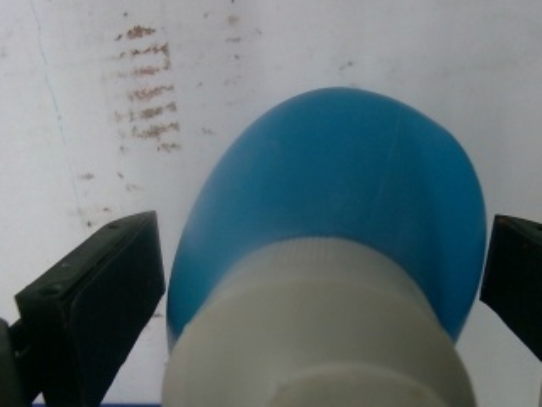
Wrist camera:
[INFO] the spot at pixel (12, 117)-the spot at pixel (388, 46) closer to camera: the spot at pixel (388, 46)
[INFO] the spot at pixel (144, 224)-the spot at pixel (129, 206) closer to camera: the spot at pixel (144, 224)
[INFO] the spot at pixel (88, 173)-the spot at pixel (514, 27) closer to camera: the spot at pixel (514, 27)
[INFO] the spot at pixel (439, 99) distance from viewpoint: 8 inches
[INFO] distance the spot at pixel (439, 99) to the spot at pixel (144, 224): 7 inches
[INFO] the spot at pixel (514, 27) distance from the spot at pixel (88, 173): 10 inches
[INFO] estimated 3D distance, the spot at pixel (12, 117) to the spot at pixel (129, 206): 4 inches
